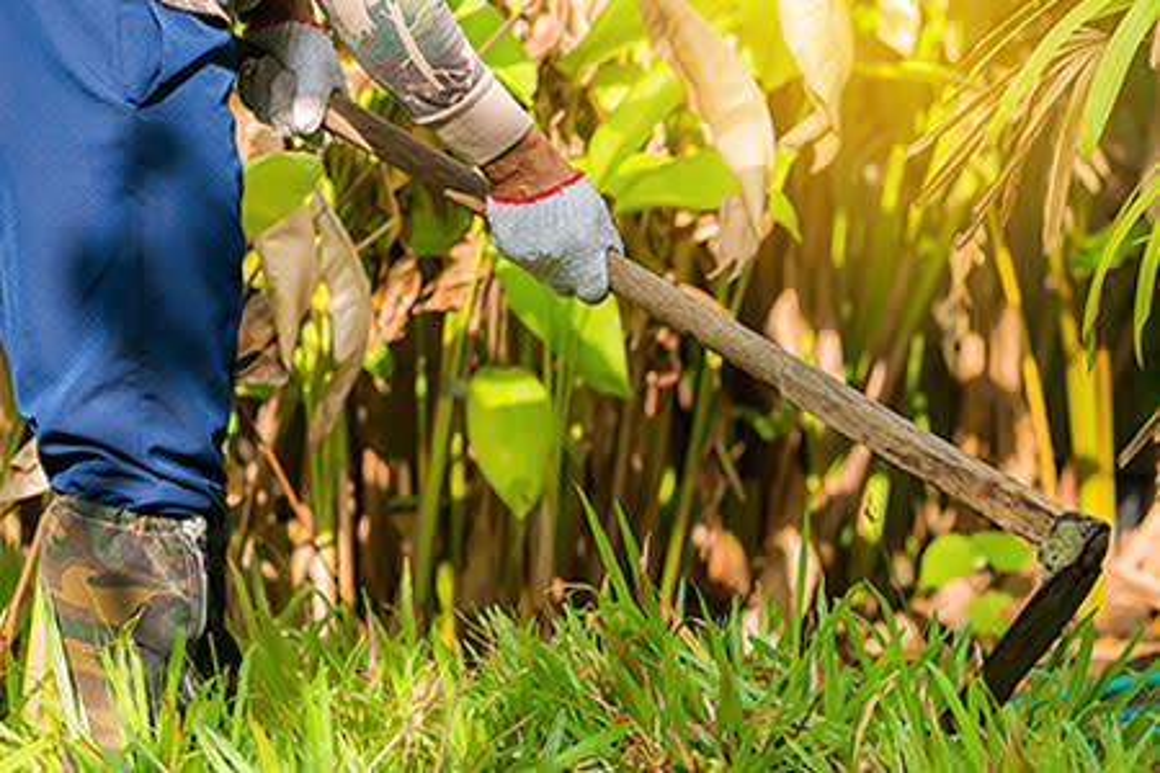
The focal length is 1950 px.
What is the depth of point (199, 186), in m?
1.620
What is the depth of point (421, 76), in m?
1.702
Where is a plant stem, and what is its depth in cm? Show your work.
Pixel: (442, 439)
Edge pixels: (416, 614), (480, 240)
Apparent size = √((480 - 416)² + (614 - 240)²) = 379 px
Physical size ≈ 43.4 cm
Distance from the camera = focal length × physical size / apparent size = 1950 × 43.4 / 379 = 223.3 cm
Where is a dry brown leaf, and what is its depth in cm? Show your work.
Pixel: (341, 315)
Edge pixels: (315, 447), (320, 191)
Apparent size = √((320 - 315)² + (447 - 191)²) = 256 px
Physical size ≈ 26.8 cm
Distance from the camera = focal length × physical size / apparent size = 1950 × 26.8 / 256 = 204.1 cm
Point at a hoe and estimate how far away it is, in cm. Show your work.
Pixel: (828, 405)
Edge pixels: (341, 96), (1083, 591)
Apparent size = √((1083 - 341)² + (591 - 96)²) = 892 px
Physical size ≈ 77.9 cm
Distance from the camera = focal length × physical size / apparent size = 1950 × 77.9 / 892 = 170.3 cm
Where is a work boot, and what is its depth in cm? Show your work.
Pixel: (122, 596)
Edge pixels: (122, 511), (122, 745)
Apparent size = 745 - 511 = 234 px
Physical size ≈ 19.7 cm
Distance from the camera = focal length × physical size / apparent size = 1950 × 19.7 / 234 = 164.2 cm
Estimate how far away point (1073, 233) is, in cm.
227.9
